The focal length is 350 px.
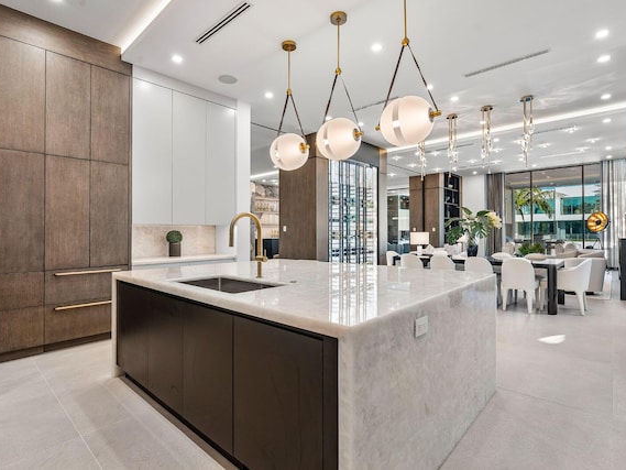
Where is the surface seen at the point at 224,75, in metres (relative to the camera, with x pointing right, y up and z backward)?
(-1.13, 2.04, -4.41)

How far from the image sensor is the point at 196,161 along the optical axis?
470 cm

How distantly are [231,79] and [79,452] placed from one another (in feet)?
13.8

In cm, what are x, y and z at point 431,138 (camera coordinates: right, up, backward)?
(266, 218, -794)

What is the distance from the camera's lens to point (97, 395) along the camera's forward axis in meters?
2.44

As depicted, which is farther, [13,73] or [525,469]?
[13,73]

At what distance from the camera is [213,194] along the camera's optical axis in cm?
491

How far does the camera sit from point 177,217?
4.52m

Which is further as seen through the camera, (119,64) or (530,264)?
(530,264)

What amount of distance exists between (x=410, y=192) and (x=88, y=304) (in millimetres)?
10744

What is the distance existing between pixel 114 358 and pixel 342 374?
235 centimetres

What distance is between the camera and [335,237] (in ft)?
24.1

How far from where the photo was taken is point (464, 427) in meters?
2.00

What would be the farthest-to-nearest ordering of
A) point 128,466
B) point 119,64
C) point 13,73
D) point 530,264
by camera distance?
1. point 530,264
2. point 119,64
3. point 13,73
4. point 128,466

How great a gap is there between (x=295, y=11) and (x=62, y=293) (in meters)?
3.58

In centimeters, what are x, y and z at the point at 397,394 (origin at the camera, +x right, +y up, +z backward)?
(33, -63, -138)

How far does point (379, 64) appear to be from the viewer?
422 cm

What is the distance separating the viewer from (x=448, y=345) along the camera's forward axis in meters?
1.80

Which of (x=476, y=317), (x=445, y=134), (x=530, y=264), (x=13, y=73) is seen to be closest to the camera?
(x=476, y=317)

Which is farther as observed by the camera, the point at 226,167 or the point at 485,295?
the point at 226,167

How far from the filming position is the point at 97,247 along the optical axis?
376 centimetres

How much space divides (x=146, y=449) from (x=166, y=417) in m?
0.32

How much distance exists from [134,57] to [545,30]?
4.38 m
